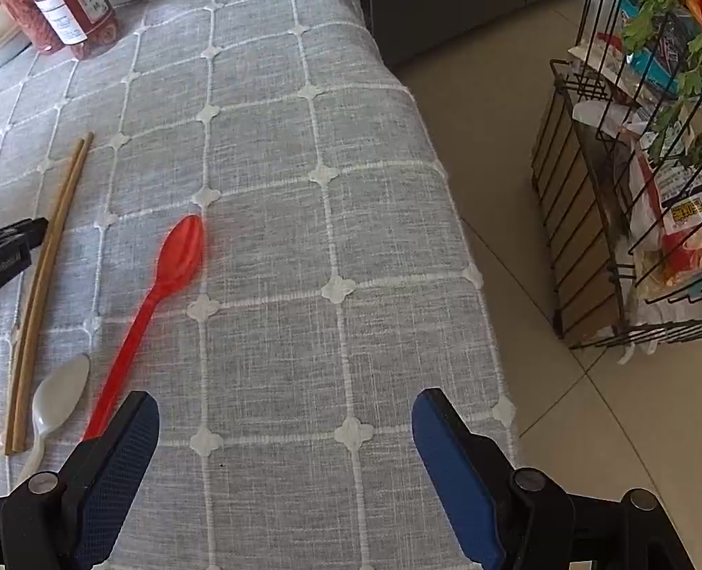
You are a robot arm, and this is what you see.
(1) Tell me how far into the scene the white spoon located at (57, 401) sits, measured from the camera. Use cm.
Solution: That's 18.7 cm.
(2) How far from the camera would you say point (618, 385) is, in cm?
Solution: Maybe 47.9 cm.
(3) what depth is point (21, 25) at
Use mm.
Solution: It's about 272 mm away.
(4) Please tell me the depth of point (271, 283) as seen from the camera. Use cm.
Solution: Estimated at 21.4 cm.
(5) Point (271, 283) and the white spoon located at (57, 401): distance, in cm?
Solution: It's about 13.9 cm.
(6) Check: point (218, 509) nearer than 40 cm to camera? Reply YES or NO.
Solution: YES
